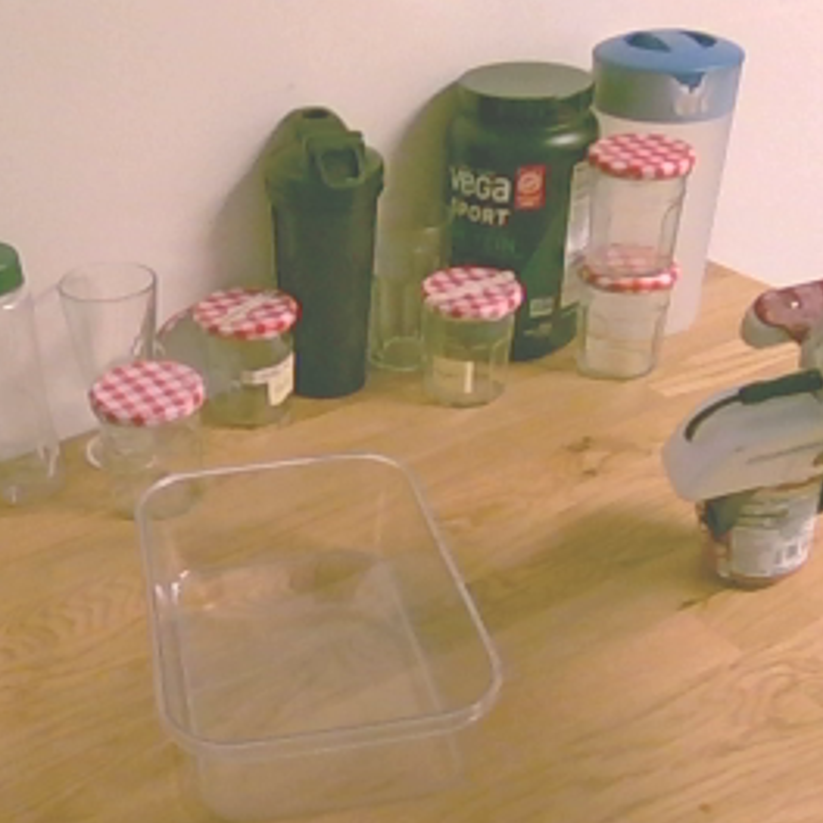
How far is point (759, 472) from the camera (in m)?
0.695
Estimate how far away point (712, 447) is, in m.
0.663
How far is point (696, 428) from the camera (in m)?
0.658
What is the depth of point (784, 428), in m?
0.651
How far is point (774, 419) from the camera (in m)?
0.651
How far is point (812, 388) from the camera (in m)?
0.641
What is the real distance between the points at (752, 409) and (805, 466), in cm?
7.7
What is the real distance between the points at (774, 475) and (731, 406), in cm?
8.5
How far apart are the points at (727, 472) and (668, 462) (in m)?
0.035
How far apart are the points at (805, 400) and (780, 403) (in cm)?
1.5
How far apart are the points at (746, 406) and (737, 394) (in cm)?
0.9
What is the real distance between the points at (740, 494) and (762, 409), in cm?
9.7
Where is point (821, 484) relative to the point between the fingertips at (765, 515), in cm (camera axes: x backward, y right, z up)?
1.4, 3.1, 2.0
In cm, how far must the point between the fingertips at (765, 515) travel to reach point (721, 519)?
6.0
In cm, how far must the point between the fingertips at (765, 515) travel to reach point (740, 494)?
9.2
